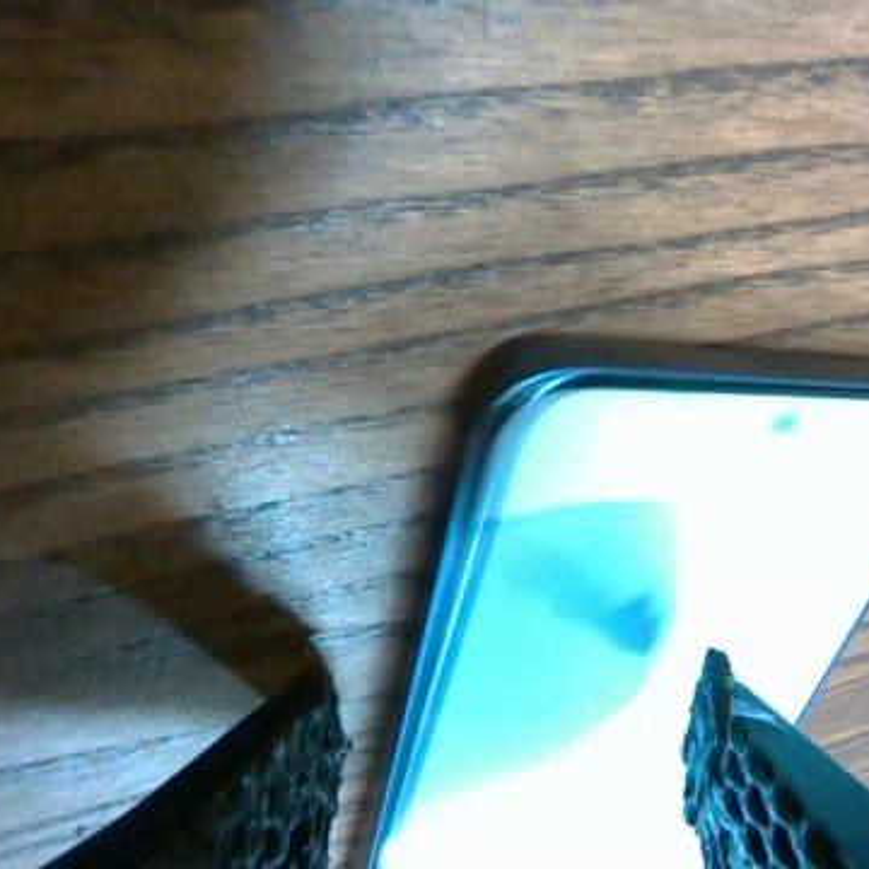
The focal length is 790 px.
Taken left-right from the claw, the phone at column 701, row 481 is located 2 cm right.
